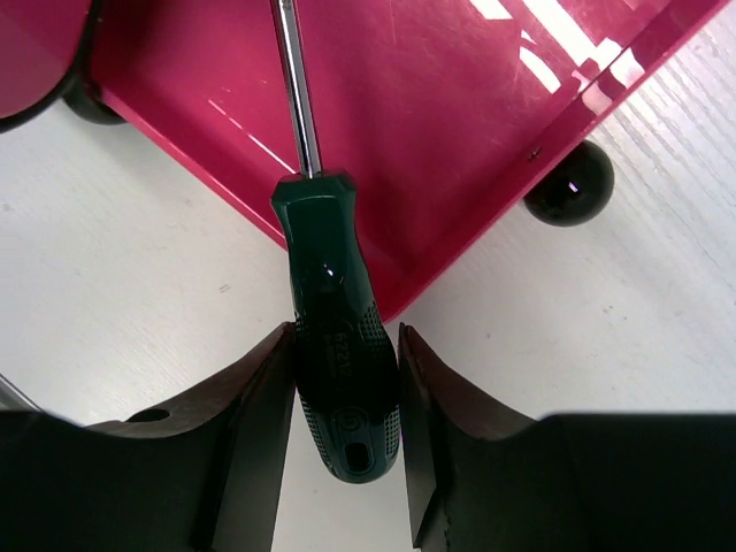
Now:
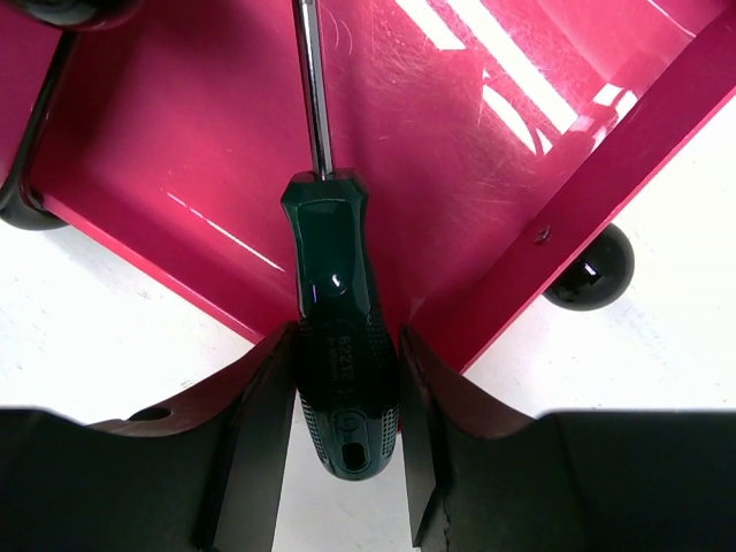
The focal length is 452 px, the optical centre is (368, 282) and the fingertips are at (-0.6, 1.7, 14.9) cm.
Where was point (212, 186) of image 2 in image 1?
[250, 100]
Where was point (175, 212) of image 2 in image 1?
[216, 120]
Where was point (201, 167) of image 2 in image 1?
[240, 77]
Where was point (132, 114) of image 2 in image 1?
[178, 22]
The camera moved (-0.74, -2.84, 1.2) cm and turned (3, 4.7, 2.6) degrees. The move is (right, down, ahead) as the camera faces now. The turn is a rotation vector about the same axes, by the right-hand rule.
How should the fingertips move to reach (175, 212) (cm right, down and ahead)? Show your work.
Same point in image 1: (216, 120)
Lens distortion: small
Without the rotation = (216, 120) rotated by (-3, -4.7, -2.6) degrees = (170, 149)
Disparity in y = 149 - 212 = -63 px
Pixels from centre = 149 - 282 = -133 px
Depth = (focal length * move down - pixels from centre * move ahead) / disparity = (452 * (-2.84) - (-133) * 1.2) / (-63) = (-1283.68 - (-159.6)) / (-63) = -1124.08 / (-63) = 17.8 cm
Right of the camera = (x - centre x) * depth / focal length = (175 - 368) * 17.8 / 452 = -7.6 cm
Down from the camera = (y - centre y) * depth / focal length = (212 - 282) * 17.8 / 452 = -2.8 cm
From the fingertips = (right, down, depth) - fingertips = (-7.6, -2.8, 17.8) - (-0.6, 1.7, 14.9) = (-7.0, -4.5, 2.9) cm
If I closed now, would that point be between the fingertips? no
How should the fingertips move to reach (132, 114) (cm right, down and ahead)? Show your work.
Same point in image 1: (178, 22)
Lens distortion: small
Without the rotation = (178, 22) rotated by (-3, -4.7, -2.6) degrees = (127, 53)
Disparity in y = 53 - 114 = -61 px
Pixels from centre = 53 - 282 = -229 px
Depth = (focal length * move down - pixels from centre * move ahead) / disparity = (452 * (-2.84) - (-229) * 1.2) / (-61) = (-1283.68 - (-274.8)) / (-61) = -1008.88 / (-61) = 16.5 cm
Right of the camera: about -8.8 cm
Down from the camera: about -6.2 cm
From the fingertips = (right, down, depth) - fingertips = (-8.8, -6.2, 16.5) - (-0.6, 1.7, 14.9) = (-8.2, -7.9, 1.6) cm
If I closed now, would that point be between the fingertips? no
